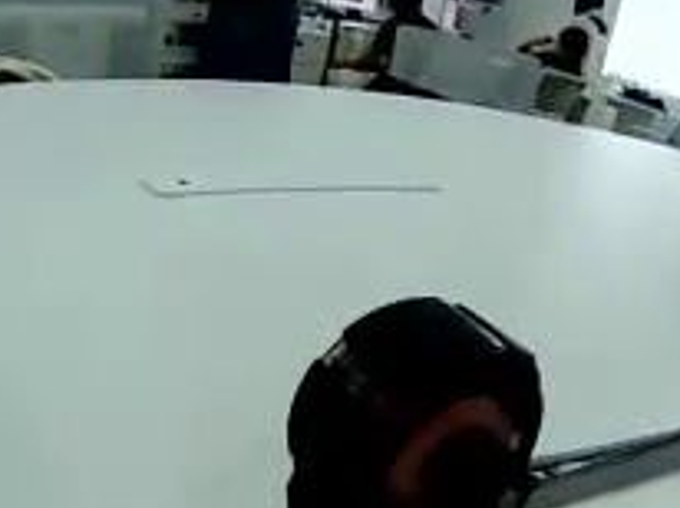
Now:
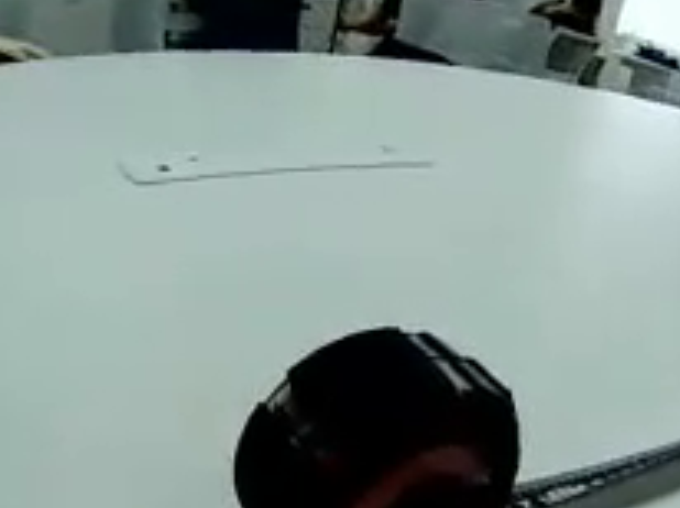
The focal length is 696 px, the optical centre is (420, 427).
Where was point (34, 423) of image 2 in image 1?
[78, 396]
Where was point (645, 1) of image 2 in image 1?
[630, 42]
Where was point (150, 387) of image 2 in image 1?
[187, 369]
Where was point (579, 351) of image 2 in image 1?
[579, 354]
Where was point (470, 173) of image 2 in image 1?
[469, 198]
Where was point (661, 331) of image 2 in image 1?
[654, 340]
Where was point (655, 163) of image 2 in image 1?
[643, 194]
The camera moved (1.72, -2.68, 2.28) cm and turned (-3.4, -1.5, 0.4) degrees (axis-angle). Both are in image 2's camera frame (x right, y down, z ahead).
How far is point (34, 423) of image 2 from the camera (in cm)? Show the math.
In image 1: (78, 396)
Lens distortion: too large to triangulate
Depth by eye ~ 25.2 cm
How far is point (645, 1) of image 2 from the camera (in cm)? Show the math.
In image 1: (630, 42)
Lens distortion: too large to triangulate
Depth by eye ~ 533.3 cm
